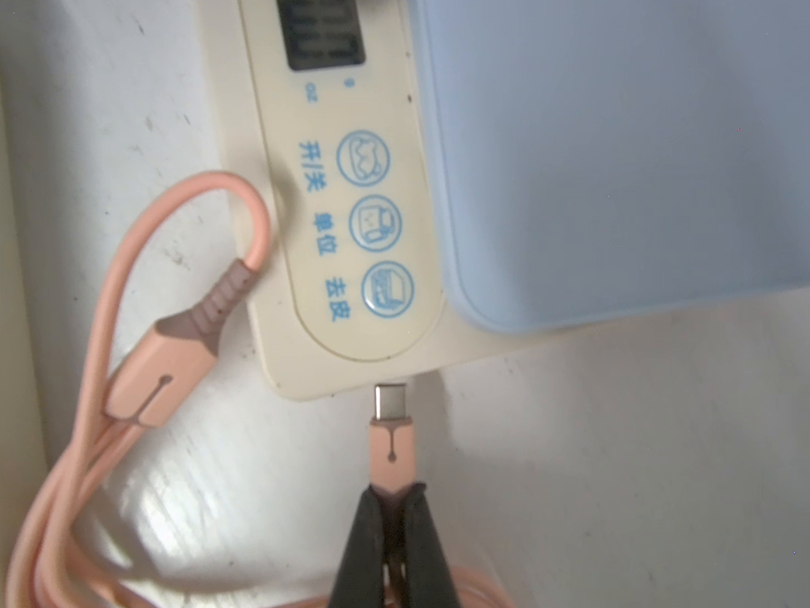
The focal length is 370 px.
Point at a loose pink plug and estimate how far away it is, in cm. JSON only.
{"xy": [176, 359], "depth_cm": 7.8}
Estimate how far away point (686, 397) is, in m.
0.12
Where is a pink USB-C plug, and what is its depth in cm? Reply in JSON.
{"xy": [391, 429], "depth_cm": 8.5}
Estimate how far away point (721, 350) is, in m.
0.13
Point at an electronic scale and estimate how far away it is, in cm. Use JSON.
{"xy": [361, 227], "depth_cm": 8.9}
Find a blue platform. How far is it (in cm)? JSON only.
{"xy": [663, 139], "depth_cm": 8.7}
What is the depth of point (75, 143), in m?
0.09
